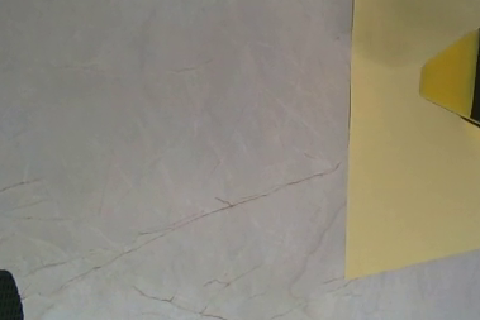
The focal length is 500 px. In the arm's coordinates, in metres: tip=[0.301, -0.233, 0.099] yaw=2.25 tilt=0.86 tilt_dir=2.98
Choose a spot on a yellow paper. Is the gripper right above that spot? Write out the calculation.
Yellow paper: at (438, 189)
Where the gripper would land: (88, 237)
Error right in the picture ~ 0.198 m
Error up in the picture ~ 0.003 m
Picture right, in the arm's axes = (cos(yaw), sin(yaw)) = (cos(2.25), sin(2.25)) = (-0.628, 0.778)
Picture up, in the arm's axes = (-sin(yaw), cos(yaw)) = (-0.778, -0.628)
Move = error right * picture right + error up * picture up = 0.198 * (-0.628, 0.778) + 0.003 * (-0.778, -0.628) = (-0.127, 0.152) m
Target = tip + move = (0.301, -0.233) + (-0.127, 0.152) = (0.174, -0.081) m
Length of the move = sqrt((-0.127)**2 + 0.152**2) = 0.198 m
Lined up (within 0.02 m)? 0.198 >= 0.02, so no
